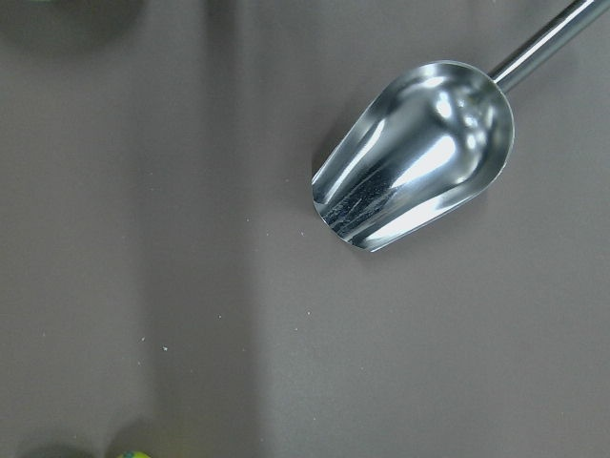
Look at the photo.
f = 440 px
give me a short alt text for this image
Shiny metal scoop on a plain grey surface

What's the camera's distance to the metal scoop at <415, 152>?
313mm

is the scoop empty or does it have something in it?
The scoop is empty.

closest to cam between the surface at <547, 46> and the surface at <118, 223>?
the surface at <547, 46>

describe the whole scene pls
A shiny metal scoop lies on a plain grey surface, with its handle running out of frame at the top right. A darker shadow band runs down the left part of the surface, which has a few tiny pale specks on it. A small bit of something green and yellow pokes in at the bottom left edge, and there's a dark shape at the top left.

